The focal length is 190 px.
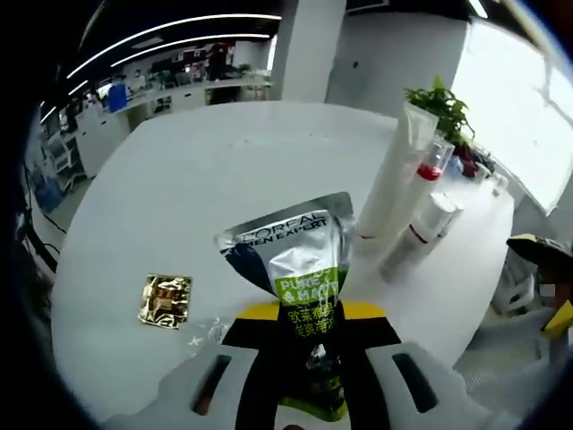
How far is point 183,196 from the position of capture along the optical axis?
0.266 metres

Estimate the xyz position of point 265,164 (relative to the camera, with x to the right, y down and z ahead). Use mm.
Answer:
(-79, -113, 364)

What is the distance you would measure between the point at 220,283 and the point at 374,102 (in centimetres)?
299.5

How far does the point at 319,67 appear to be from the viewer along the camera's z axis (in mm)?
2020

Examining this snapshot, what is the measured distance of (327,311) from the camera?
9.8 centimetres

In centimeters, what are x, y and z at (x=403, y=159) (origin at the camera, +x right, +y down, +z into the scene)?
(8.8, -5.5, 14.7)

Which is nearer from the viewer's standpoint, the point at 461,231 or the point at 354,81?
the point at 461,231

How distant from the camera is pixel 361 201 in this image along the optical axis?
1.069 feet

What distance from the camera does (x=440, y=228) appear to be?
0.155 m

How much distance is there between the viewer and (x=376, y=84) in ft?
6.892

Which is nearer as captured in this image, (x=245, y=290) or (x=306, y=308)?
(x=306, y=308)

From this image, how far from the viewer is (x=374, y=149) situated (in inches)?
21.48

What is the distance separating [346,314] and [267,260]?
6.0 cm

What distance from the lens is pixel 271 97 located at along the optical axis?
237.9cm

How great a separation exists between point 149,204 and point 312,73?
2.756m

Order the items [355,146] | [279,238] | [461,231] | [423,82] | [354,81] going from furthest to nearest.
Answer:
[354,81] → [423,82] → [355,146] → [461,231] → [279,238]

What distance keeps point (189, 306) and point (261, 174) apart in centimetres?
25.6

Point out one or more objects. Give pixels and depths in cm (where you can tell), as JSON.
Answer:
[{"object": "green label band", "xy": [307, 285]}, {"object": "tall white tube", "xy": [394, 174], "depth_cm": 15.9}, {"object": "broad round white table", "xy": [179, 196], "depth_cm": 26.4}, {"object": "small gold foil sachet", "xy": [166, 298], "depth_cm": 15.4}]
